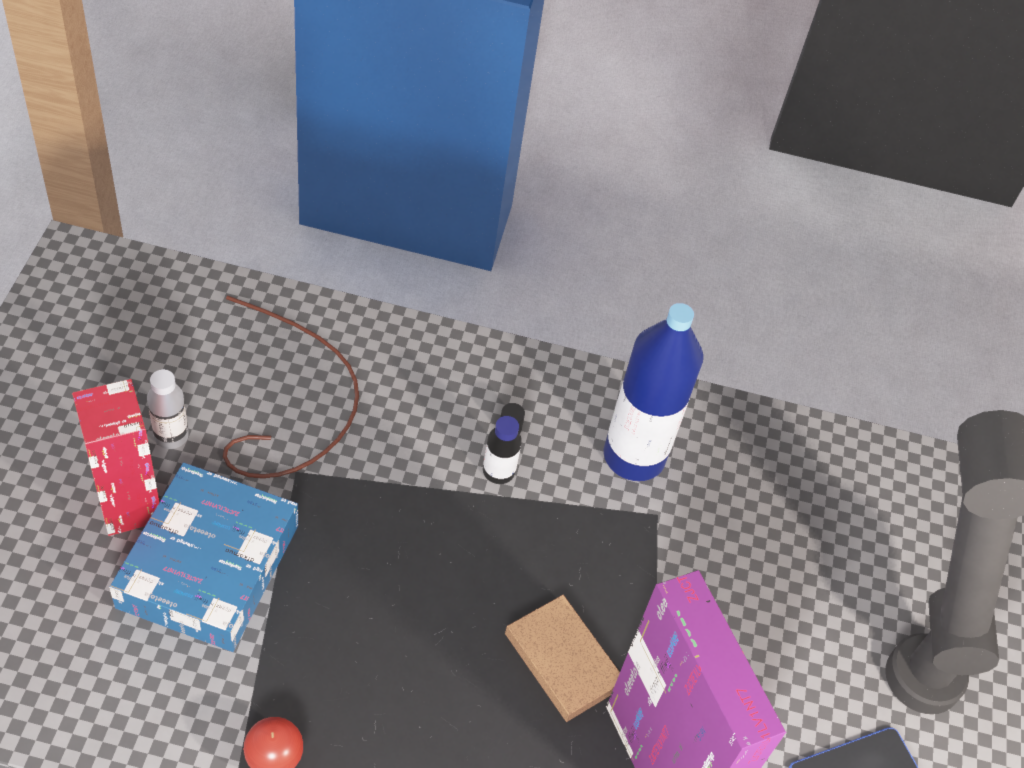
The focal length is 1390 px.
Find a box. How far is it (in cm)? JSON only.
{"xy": [205, 556], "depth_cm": 168.8}
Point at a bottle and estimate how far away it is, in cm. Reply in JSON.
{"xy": [167, 410], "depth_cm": 176.8}
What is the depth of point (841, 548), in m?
1.861
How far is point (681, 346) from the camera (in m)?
1.682
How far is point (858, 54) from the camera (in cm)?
324.7
